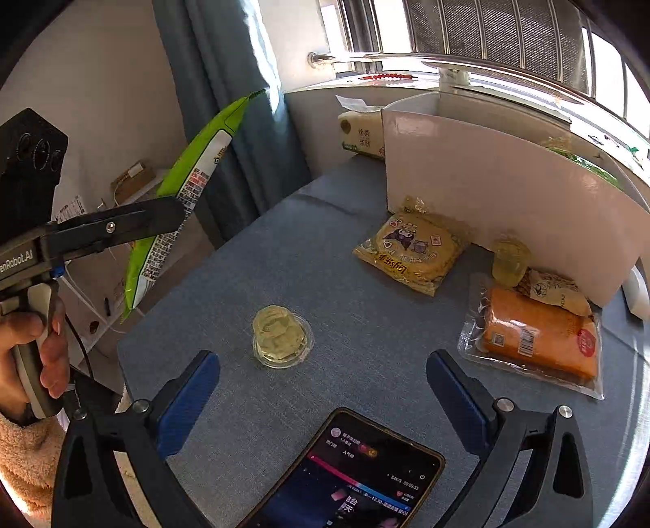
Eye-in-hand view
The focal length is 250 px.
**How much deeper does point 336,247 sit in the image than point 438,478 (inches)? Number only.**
6.0

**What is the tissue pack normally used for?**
Wiping and cleaning

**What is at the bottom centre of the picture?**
A phone

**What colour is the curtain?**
The curtain is greyish blue.

